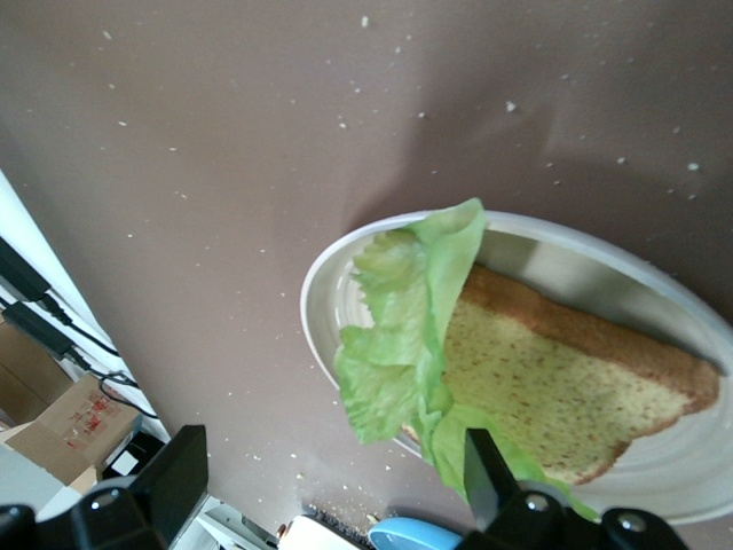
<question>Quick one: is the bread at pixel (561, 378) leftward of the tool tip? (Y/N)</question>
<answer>N</answer>
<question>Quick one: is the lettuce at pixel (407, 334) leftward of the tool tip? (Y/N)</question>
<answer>N</answer>
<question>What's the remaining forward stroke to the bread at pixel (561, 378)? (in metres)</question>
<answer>0.010 m.</answer>
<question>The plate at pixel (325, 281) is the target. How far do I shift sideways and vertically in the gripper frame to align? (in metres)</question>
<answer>Shift 0.009 m left and 0.052 m up.</answer>
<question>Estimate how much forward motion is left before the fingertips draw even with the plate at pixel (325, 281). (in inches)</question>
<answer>1.9 in from the fingertips.</answer>
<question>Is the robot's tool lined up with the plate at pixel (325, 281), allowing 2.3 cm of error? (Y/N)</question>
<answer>N</answer>
